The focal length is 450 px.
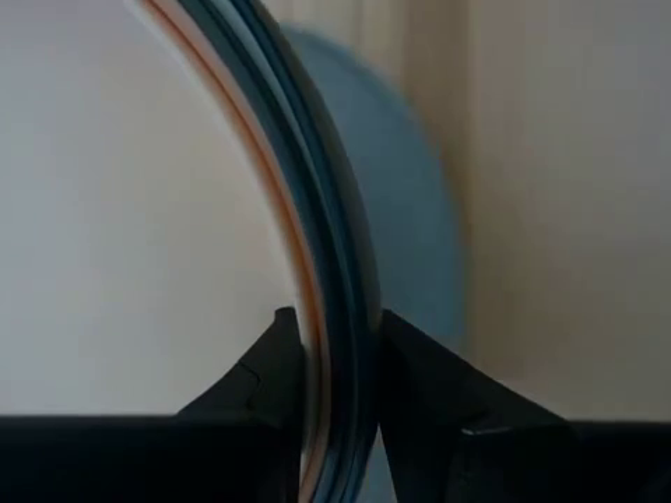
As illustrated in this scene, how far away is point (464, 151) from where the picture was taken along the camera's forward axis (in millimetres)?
188

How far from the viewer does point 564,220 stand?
16.9cm

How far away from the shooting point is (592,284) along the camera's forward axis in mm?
163

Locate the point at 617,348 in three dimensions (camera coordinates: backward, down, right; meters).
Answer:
(-0.159, 0.033, 0.095)

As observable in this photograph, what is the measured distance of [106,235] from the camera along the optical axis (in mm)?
134

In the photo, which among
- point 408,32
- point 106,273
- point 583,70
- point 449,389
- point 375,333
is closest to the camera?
point 449,389

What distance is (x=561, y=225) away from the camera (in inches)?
6.67

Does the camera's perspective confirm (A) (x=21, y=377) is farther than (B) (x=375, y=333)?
Yes

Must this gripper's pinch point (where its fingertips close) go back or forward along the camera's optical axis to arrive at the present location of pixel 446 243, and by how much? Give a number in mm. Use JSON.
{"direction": "forward", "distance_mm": 78}

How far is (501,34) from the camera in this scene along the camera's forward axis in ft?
0.605

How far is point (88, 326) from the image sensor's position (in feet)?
0.458

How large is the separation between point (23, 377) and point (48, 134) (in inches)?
3.28

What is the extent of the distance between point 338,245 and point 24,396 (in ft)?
0.441

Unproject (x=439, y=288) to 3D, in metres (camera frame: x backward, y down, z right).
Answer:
(-0.187, 0.015, 0.042)

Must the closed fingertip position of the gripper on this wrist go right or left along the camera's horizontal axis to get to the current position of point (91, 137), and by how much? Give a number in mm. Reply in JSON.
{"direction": "left", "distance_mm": 73}

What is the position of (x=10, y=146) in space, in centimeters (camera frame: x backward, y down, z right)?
(-13.6, -3.3, -10.3)

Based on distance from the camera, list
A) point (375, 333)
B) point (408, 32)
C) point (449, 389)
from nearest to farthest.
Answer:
1. point (449, 389)
2. point (375, 333)
3. point (408, 32)

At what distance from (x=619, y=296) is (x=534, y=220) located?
0.038m

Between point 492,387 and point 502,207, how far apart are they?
12.4cm

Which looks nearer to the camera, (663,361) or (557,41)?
(663,361)

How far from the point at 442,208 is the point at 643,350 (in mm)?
84

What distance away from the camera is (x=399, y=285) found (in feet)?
0.625

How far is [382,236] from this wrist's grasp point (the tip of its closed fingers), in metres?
0.088

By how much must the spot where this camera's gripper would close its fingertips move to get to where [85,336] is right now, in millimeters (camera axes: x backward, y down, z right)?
(-30, 7, -83)

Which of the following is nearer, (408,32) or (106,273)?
(106,273)

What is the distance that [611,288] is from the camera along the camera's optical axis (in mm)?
161

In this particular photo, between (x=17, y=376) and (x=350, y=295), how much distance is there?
13.3 cm
